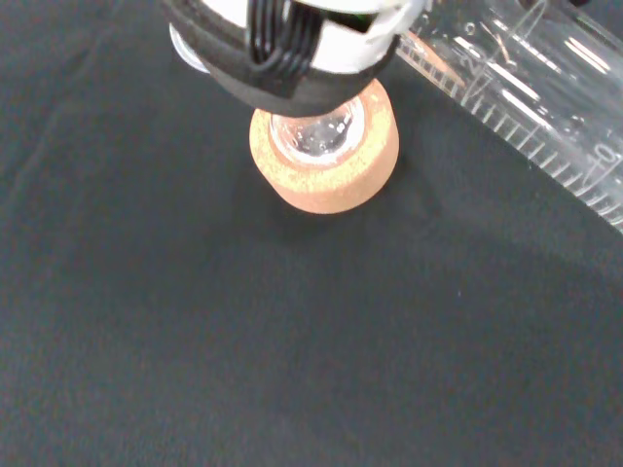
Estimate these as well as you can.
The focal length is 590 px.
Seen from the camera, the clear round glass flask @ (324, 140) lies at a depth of 308mm.
